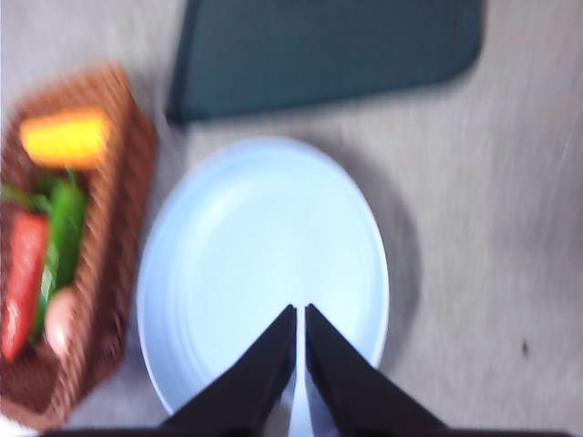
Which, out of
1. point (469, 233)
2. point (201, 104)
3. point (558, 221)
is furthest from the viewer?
point (201, 104)

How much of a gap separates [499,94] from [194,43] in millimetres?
275

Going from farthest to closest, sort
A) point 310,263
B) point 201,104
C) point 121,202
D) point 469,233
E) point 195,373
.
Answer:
point 201,104
point 121,202
point 195,373
point 310,263
point 469,233

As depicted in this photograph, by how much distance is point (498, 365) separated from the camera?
0.202 metres

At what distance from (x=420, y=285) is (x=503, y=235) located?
1.98 inches

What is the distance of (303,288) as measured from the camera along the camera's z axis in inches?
10.60

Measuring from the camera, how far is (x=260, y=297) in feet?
0.941

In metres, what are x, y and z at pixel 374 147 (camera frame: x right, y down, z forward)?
(0.049, -0.045, 0.266)

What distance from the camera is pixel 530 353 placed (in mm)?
197

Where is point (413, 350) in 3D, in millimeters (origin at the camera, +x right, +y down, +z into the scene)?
(62, 72, 225)

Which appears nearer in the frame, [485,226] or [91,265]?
[485,226]

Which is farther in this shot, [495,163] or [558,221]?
[495,163]

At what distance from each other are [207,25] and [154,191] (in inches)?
6.31

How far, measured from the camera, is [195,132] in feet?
1.193

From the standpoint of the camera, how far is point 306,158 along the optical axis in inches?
10.35

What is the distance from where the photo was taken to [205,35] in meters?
0.377

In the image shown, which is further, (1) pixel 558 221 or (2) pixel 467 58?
(2) pixel 467 58

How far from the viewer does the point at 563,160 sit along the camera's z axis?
8.16 inches

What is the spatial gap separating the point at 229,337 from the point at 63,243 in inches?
7.32

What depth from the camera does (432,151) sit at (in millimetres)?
245

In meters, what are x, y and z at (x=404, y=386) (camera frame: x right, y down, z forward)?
(0.057, 0.092, 0.224)

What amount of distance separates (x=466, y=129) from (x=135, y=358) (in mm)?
306

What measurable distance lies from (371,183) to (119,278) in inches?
8.70
